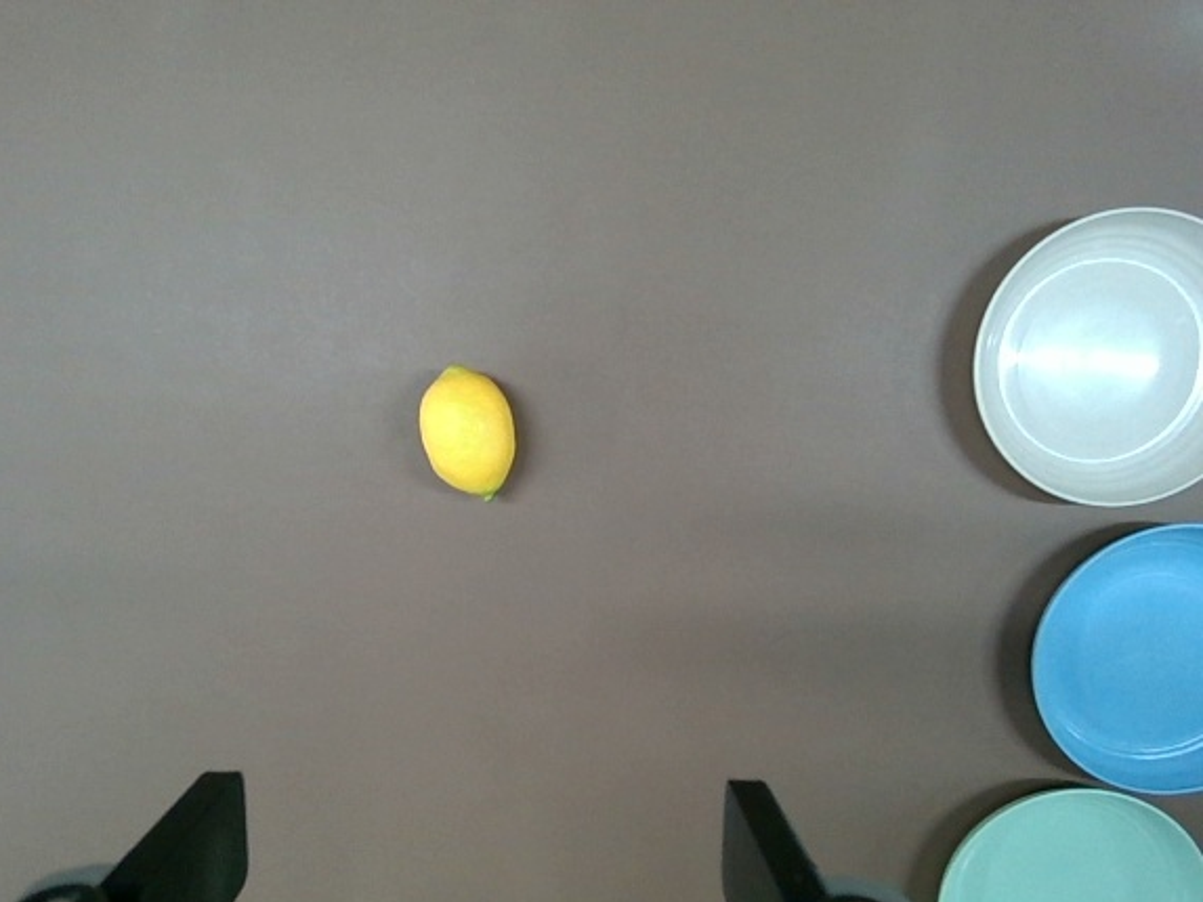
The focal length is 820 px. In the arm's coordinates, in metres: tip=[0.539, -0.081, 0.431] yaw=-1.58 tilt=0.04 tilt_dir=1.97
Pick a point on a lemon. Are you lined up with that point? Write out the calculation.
Lemon: at (469, 439)
Spot straight below the gripper: (547, 535)
Error right in the image ≈ -0.048 m
Error up in the image ≈ 0.073 m
Image right, in the arm's axes = (cos(yaw), sin(yaw)) = (cos(-1.58), sin(-1.58)) = (-0.009, -1.000)
Image up, in the arm's axes = (-sin(yaw), cos(yaw)) = (1.000, -0.009)
Move = error right × image right + error up × image up = -0.048 × (-0.009, -1.000) + 0.073 × (1.000, -0.009) = (0.073, 0.047) m
Target = tip + move = (0.539, -0.081) + (0.073, 0.047) = (0.612, -0.034) m
Distance to move = √(0.073² + 0.047²) = 0.087 m
Lined up (within 0.02 m)? 0.087 ≥ 0.02, so no
